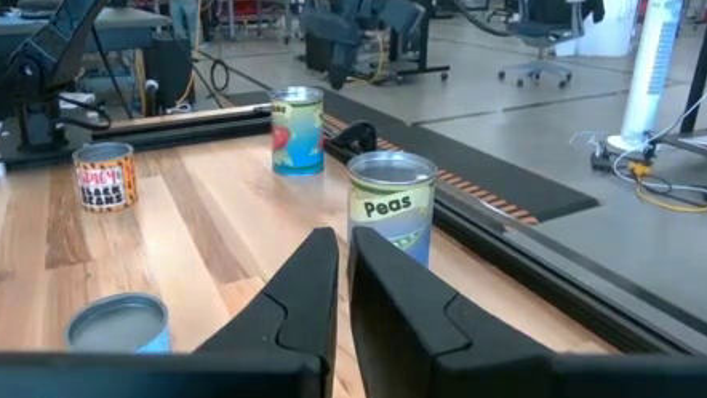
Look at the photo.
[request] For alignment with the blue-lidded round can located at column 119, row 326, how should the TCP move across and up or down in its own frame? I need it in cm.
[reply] Left: 13 cm; down: 17 cm.
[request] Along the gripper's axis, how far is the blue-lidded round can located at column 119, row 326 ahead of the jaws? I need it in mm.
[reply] 194 mm.
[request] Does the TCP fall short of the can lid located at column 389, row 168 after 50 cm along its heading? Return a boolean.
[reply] False
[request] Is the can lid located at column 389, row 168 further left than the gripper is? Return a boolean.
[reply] False
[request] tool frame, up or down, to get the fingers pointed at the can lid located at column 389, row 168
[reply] Down.
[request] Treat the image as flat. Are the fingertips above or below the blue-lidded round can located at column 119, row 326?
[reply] Above.
